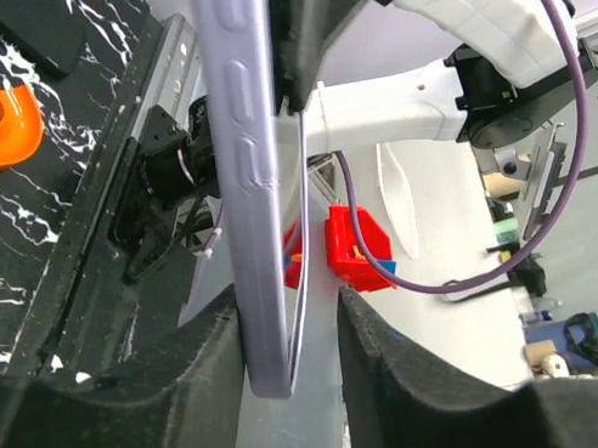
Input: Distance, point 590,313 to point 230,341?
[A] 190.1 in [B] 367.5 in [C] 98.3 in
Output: C
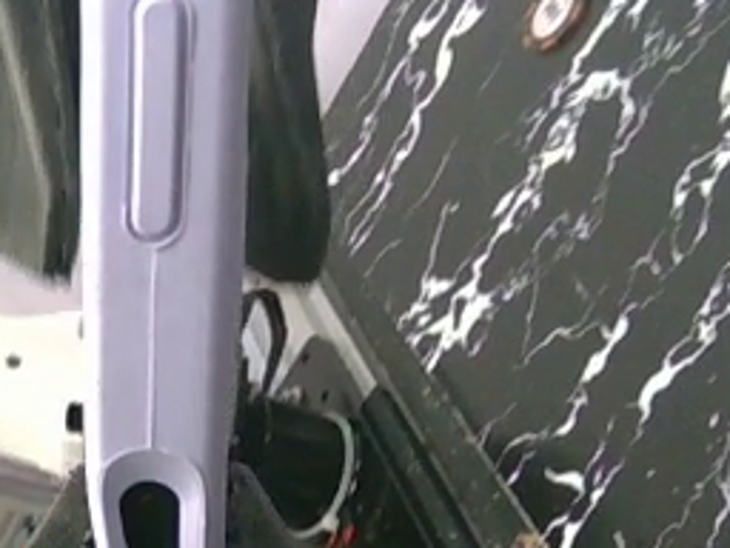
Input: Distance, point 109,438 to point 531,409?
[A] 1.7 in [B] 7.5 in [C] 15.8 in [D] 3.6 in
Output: C
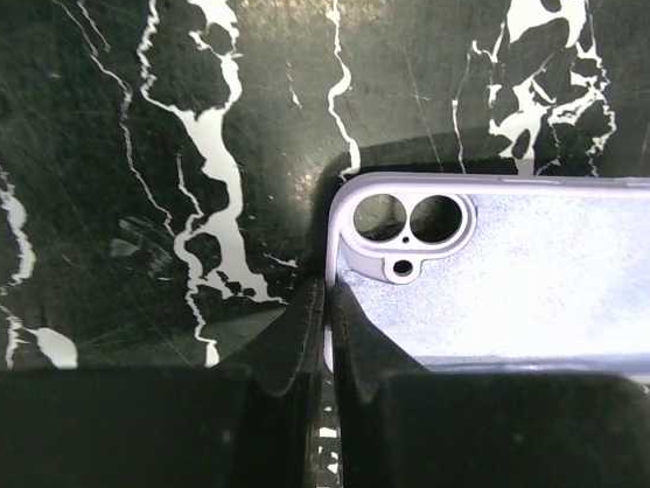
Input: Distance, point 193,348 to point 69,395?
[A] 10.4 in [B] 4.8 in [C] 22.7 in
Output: B
